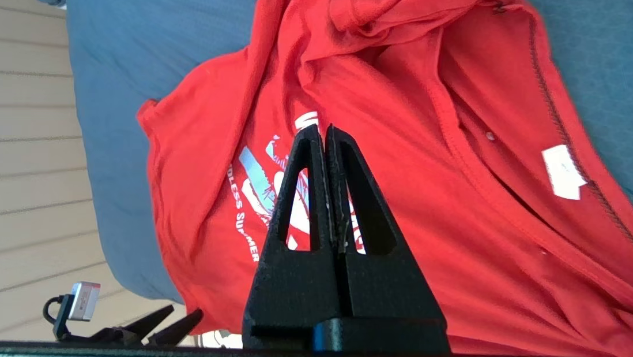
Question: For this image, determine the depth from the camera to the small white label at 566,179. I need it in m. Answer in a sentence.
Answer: The camera is separated from the small white label at 566,179 by 0.218 m.

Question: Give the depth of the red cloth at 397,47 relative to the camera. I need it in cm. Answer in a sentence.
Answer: The camera sees the red cloth at 397,47 at a depth of 27.7 cm.

